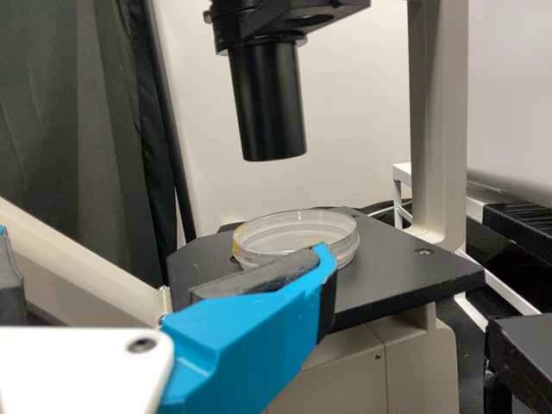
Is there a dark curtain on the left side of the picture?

Yes, a dark curtain hangs on the left.

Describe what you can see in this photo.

A clear round dish sits on the black stage of a cream-coloured instrument that looks like a microscope, below a black cylinder. A blue gripper finger with a dark pad reaches in from the lower left, close to the dish. There is a dark curtain on the left and a pale wall behind.

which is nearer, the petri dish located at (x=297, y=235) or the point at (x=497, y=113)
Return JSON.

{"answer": "petri dish located at (x=297, y=235)"}

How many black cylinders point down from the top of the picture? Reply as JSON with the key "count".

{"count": 1}

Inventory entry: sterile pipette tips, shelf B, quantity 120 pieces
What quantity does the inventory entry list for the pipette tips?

120 pieces

